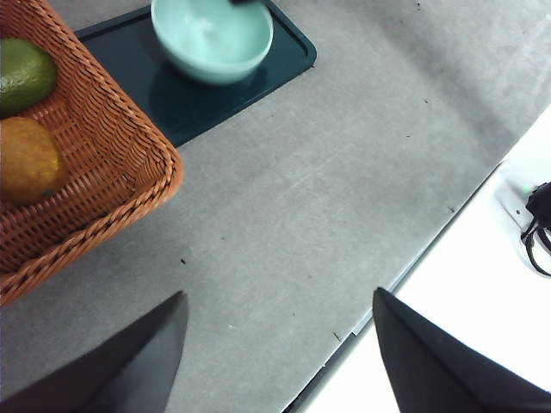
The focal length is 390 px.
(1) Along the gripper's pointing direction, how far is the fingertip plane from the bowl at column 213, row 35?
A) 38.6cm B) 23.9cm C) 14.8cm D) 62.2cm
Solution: A
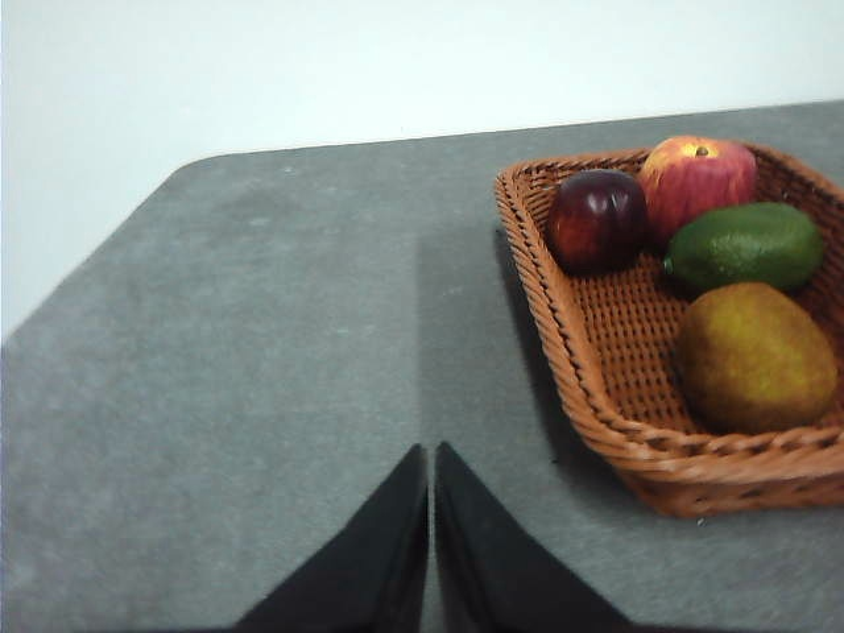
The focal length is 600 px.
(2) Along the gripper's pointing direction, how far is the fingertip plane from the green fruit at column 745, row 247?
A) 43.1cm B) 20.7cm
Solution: B
